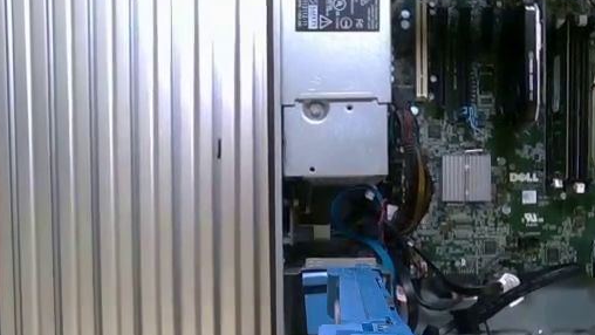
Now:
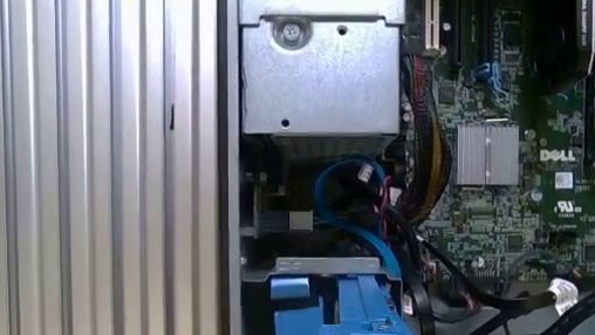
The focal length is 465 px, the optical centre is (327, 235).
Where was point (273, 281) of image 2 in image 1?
[304, 274]
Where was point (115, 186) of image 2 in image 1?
[175, 204]
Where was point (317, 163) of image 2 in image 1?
[333, 187]
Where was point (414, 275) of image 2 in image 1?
[404, 272]
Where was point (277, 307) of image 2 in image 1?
[306, 291]
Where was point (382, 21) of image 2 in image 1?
[375, 101]
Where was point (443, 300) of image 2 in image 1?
[434, 292]
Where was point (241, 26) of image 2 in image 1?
[283, 106]
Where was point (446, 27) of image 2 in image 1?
[433, 79]
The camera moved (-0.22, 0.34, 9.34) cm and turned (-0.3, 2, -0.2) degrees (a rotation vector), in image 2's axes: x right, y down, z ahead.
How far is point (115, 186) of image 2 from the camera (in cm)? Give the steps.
In image 1: (175, 204)
Lens distortion: small
Without the rotation = (175, 204) rotated by (0.3, -2, 0.2) degrees = (157, 201)
Parallax in x = 157 − 115 = 42 px
Pixels from centre = 157 − 327 = -170 px
Depth = (focal length × move right − pixels from centre × move ahead) / parallax = (465 × (-0.22) − (-170) × 9.34) / 42 = (-102.3 − (-1587.8)) / 42 = 1485.5 / 42 = 35.4 cm
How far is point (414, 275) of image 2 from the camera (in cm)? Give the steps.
In image 1: (404, 272)
Lens distortion: small
Without the rotation = (404, 272) rotated by (0.3, -2, 0.2) degrees = (387, 270)
Parallax in x = 387 − 414 = -27 px
Pixels from centre = 387 − 327 = 60 px
Depth = (focal length × move right − pixels from centre × move ahead) / parallax = (465 × (-0.22) − 60 × 9.34) / (-27) = (-102.3 − 560.4) / (-27) = -662.7 / (-27) = 24.5 cm
